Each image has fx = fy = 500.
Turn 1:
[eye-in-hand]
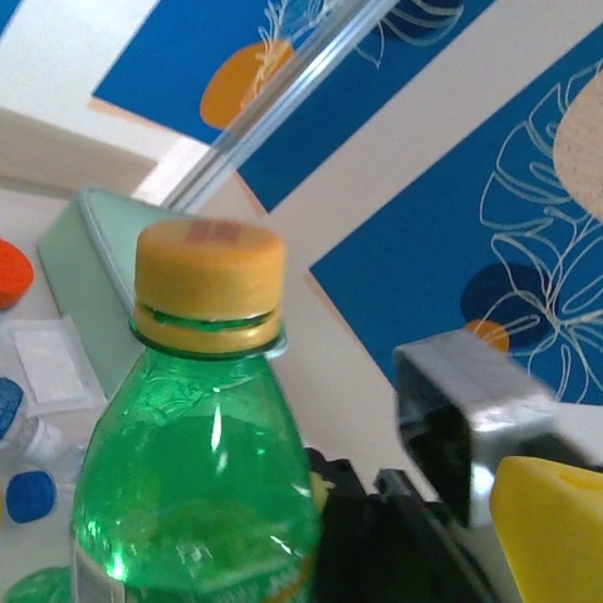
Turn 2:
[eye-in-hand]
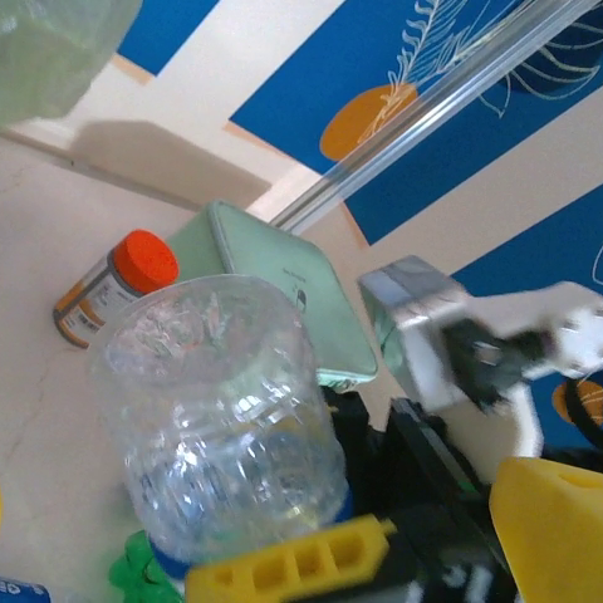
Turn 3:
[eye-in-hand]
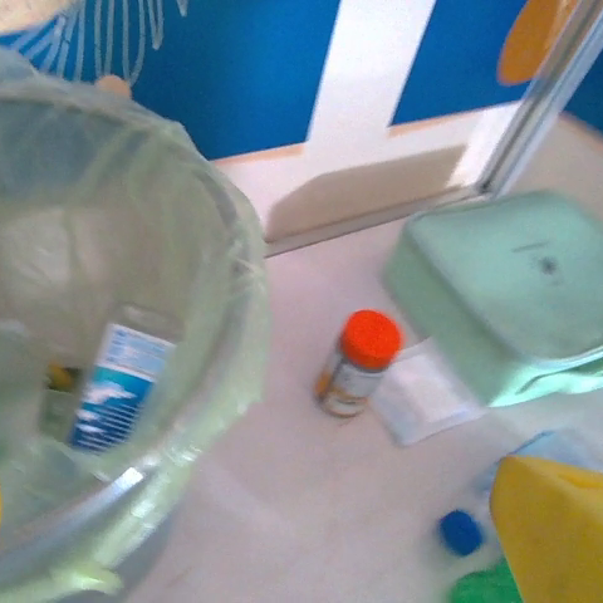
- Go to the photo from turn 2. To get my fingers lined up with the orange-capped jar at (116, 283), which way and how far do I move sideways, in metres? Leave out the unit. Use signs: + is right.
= -0.096
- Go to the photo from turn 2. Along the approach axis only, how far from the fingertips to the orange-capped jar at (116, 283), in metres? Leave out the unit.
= 0.279
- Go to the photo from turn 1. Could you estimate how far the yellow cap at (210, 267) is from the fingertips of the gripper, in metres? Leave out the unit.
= 0.042
